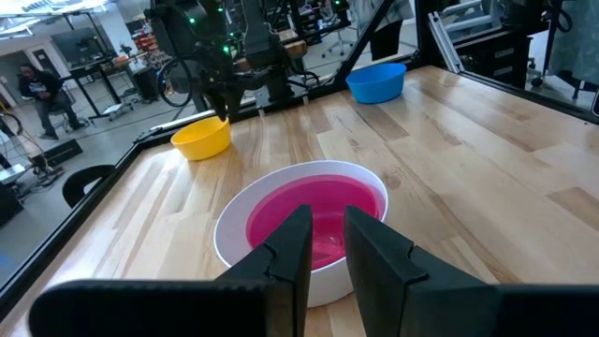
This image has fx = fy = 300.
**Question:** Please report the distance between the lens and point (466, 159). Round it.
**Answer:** about 14 in

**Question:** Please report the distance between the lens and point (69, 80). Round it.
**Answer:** about 138 in

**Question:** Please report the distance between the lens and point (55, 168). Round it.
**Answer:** about 121 in

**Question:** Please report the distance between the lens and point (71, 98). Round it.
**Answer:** about 138 in

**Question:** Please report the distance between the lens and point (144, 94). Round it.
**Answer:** about 143 in

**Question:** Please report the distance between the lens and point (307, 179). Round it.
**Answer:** about 13 in

